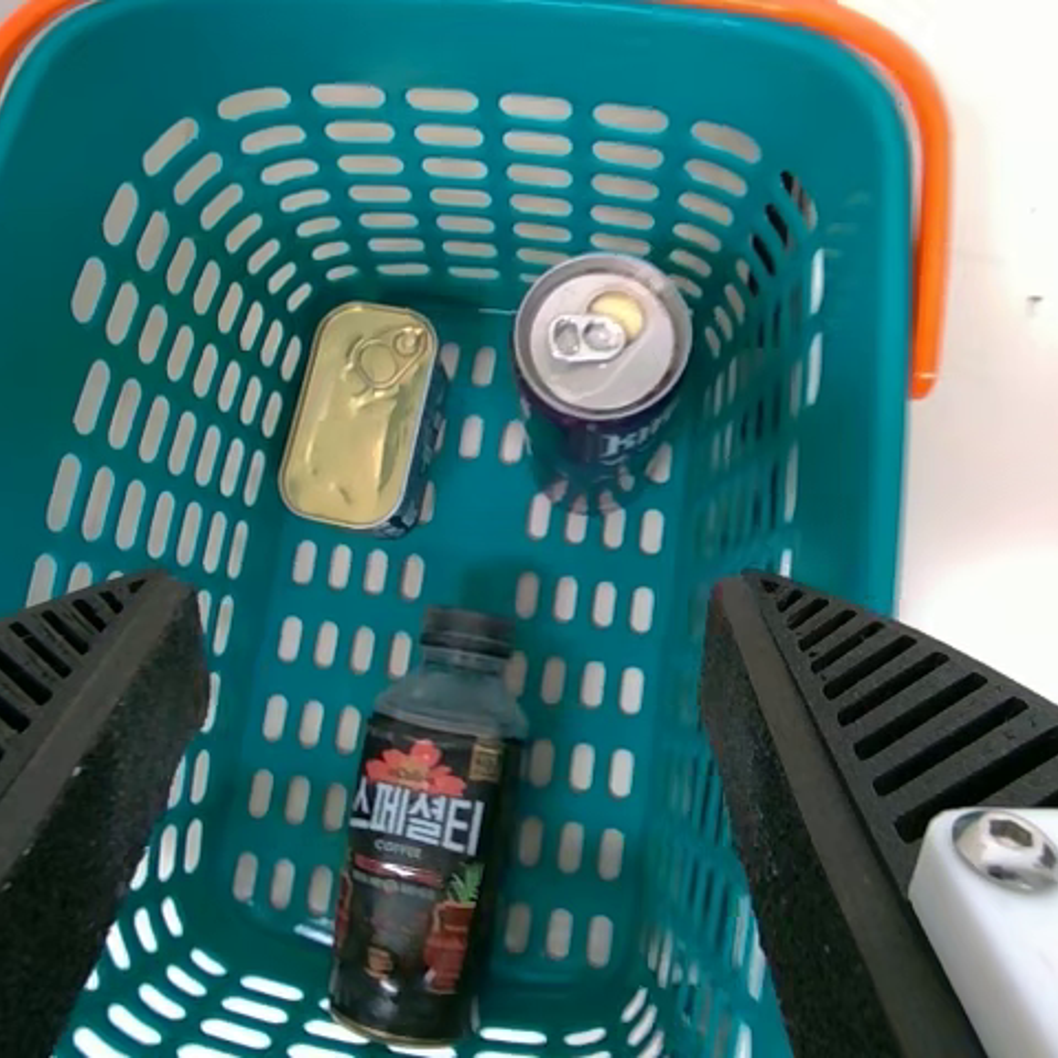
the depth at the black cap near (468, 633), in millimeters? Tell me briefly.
About 351 mm.
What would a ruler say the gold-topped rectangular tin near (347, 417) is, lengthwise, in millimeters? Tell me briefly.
It measures roughly 102 mm.
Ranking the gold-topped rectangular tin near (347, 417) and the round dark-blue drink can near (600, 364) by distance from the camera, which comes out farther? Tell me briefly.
My answer is the gold-topped rectangular tin.
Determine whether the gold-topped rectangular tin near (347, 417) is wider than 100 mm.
no
